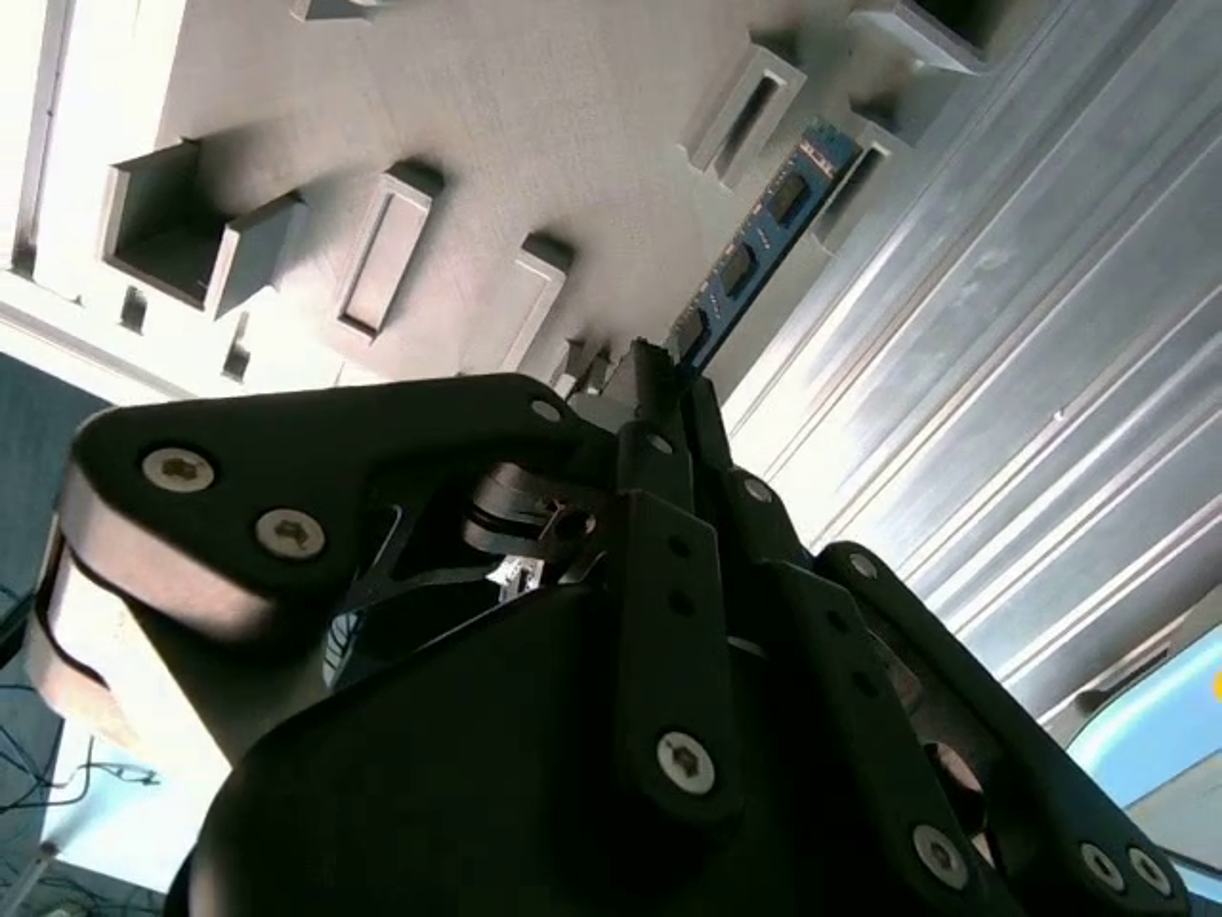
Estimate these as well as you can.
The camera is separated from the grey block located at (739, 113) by 204 mm.
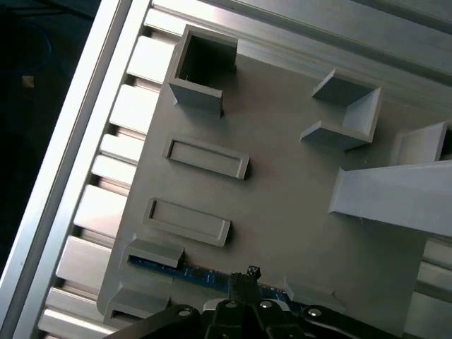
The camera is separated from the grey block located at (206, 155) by 192 mm.
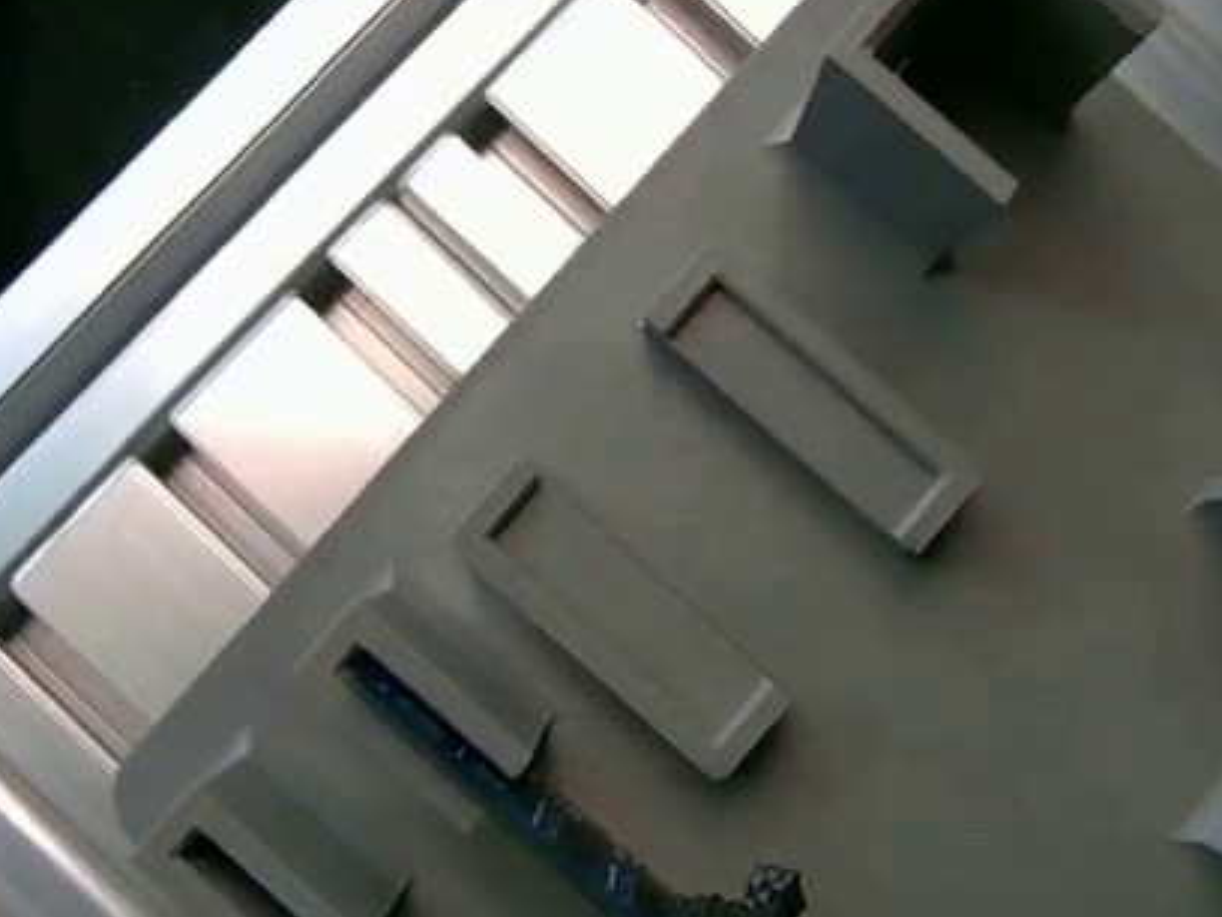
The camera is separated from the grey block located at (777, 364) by 192 mm.
